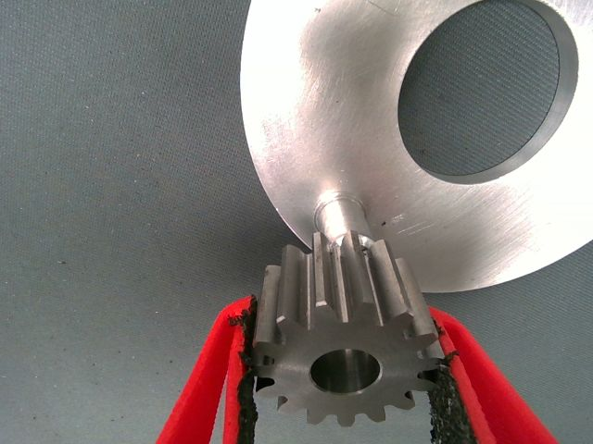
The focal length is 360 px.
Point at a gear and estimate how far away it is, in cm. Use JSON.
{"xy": [346, 344], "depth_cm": 7.3}
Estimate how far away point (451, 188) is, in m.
0.110
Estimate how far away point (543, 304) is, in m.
0.142
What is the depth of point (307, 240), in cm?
11.7
